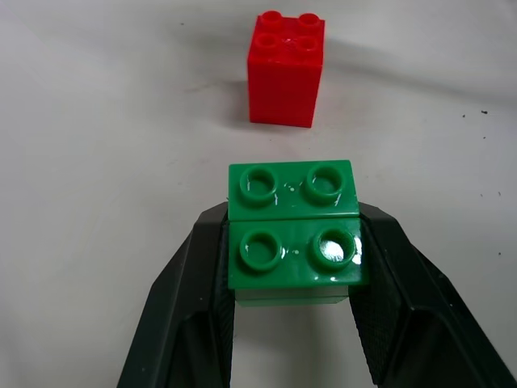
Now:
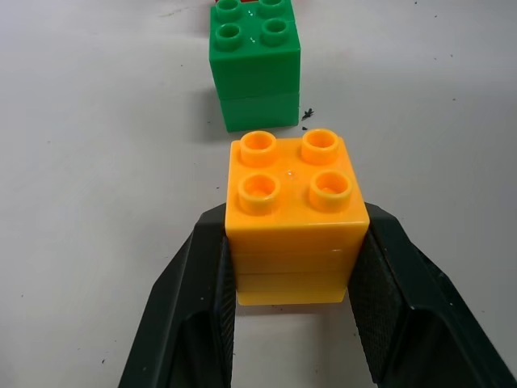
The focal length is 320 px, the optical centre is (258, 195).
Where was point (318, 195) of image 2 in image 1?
moved
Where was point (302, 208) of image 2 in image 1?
moved
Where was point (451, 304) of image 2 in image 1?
on the gripper
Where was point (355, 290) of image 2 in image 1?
on the gripper
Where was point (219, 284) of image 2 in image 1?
on the gripper
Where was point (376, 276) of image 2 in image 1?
on the gripper
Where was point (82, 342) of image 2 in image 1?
out of view
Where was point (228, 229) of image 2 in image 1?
moved
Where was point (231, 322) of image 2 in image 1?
on the gripper
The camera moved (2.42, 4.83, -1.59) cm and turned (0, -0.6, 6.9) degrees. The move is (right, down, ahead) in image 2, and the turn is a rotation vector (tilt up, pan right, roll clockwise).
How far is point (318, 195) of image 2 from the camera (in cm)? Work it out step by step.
In image 1: it moved, so can't triangulate
Depth ≈ 6.9 cm
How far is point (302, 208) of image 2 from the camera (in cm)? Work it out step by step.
In image 1: it moved, so can't triangulate
Depth ≈ 7.1 cm
